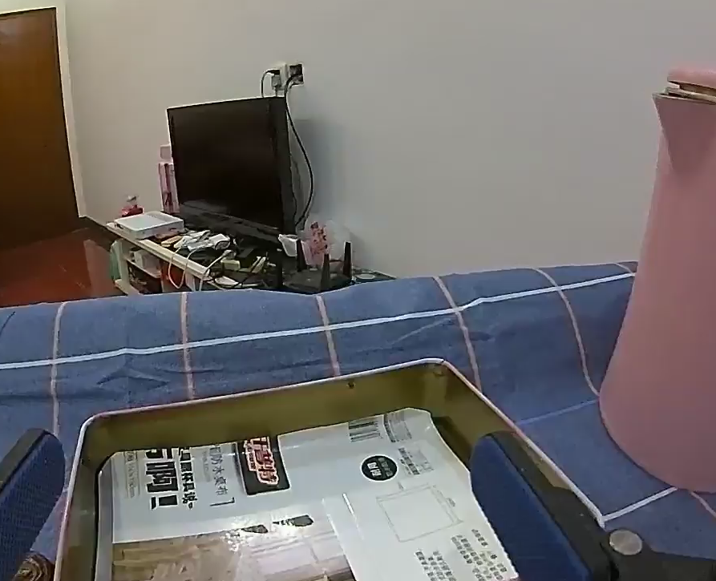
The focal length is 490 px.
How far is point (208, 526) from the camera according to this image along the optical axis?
213 millimetres

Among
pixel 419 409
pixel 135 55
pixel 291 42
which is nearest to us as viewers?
pixel 419 409

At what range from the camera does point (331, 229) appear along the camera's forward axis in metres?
1.607

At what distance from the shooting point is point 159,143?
243.2cm

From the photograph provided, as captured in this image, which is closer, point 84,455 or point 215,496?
point 84,455

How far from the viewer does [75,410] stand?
25.9 cm

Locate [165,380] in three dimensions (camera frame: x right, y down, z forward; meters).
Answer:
(-0.116, 0.055, 0.281)

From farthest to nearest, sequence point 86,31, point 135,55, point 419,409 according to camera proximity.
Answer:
point 86,31 > point 135,55 > point 419,409

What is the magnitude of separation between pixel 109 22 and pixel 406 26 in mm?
2457

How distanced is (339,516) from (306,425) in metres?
0.061

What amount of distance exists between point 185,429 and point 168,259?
160.1 centimetres

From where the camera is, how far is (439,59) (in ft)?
3.827

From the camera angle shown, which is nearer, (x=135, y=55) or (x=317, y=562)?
(x=317, y=562)

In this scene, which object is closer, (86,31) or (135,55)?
(135,55)

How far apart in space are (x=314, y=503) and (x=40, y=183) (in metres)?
4.337

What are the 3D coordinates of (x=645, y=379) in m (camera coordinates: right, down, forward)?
(0.172, 0.050, 0.252)

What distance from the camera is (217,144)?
5.640 ft

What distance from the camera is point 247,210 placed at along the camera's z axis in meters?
1.704

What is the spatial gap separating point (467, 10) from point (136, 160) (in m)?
2.319

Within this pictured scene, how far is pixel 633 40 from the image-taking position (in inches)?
31.83

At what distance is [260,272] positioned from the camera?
1.455 metres

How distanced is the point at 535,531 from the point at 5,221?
444.9cm

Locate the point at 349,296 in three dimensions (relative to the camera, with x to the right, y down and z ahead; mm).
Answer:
(-5, 4, 333)
